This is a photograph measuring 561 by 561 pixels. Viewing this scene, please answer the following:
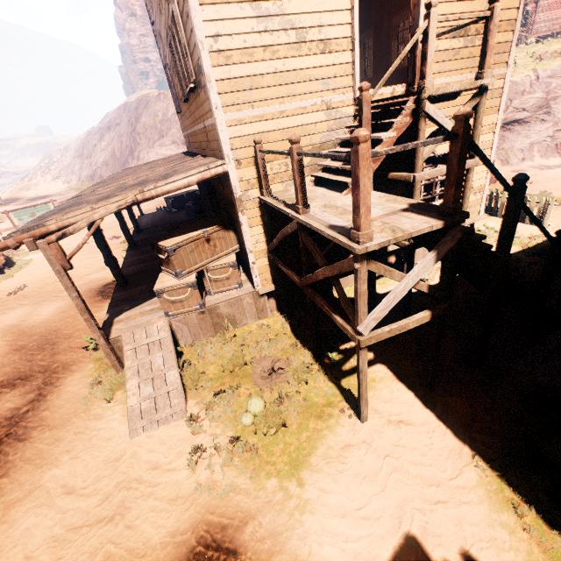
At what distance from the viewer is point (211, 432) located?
17.1ft

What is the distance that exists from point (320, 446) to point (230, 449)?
5.04 feet

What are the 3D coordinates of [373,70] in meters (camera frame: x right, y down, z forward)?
(3.87, -8.71, 11.63)

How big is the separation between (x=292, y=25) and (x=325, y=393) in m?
7.13

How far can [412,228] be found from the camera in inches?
135

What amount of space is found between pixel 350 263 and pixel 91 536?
5350 mm

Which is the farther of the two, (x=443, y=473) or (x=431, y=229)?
(x=443, y=473)

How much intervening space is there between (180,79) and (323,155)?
7.76m

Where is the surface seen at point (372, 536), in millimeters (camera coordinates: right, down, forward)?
(1184, 3270, 3590)

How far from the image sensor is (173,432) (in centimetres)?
530

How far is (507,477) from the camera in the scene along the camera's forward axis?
12.8 ft

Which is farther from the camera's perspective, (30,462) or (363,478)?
(30,462)

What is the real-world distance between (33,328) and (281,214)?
31.2 feet

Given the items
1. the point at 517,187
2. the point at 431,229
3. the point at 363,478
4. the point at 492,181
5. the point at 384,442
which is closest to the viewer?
the point at 431,229

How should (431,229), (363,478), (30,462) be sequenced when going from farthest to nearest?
1. (30,462)
2. (363,478)
3. (431,229)

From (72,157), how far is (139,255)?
69350 millimetres

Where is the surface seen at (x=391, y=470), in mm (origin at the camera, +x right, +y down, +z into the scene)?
(1662, 2844, 4203)

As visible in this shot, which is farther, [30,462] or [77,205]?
[77,205]

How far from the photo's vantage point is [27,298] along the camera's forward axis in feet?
38.9

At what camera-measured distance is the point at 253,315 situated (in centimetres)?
779

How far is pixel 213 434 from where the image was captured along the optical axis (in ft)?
16.9

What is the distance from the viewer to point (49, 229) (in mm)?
5312

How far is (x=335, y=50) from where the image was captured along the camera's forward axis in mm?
5816
